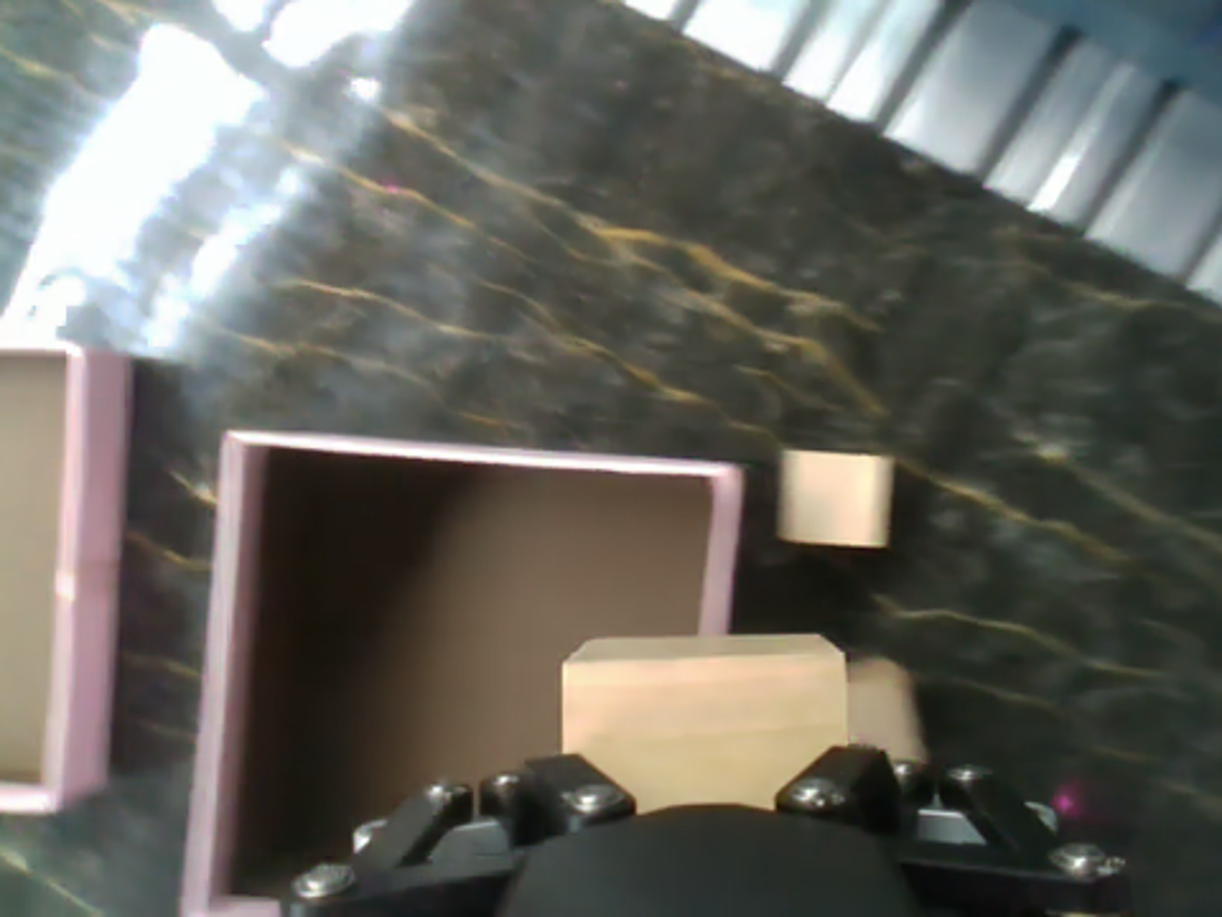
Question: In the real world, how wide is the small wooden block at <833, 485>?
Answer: Approx. 3.6 cm.

